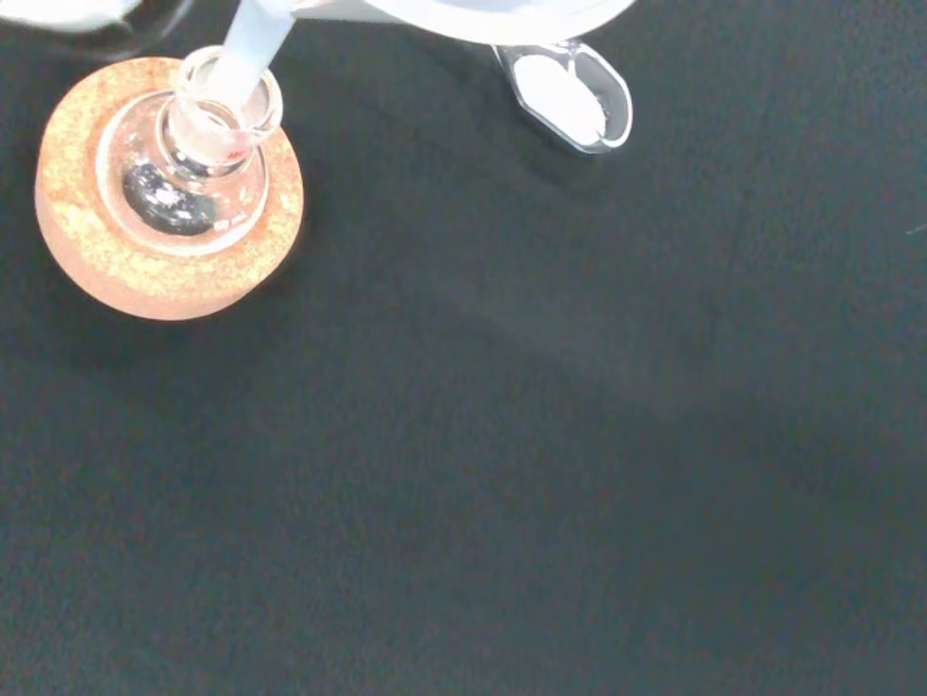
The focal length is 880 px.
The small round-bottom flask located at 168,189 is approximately 0.08 metres in width.
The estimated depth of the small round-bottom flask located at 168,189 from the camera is 0.26 metres.
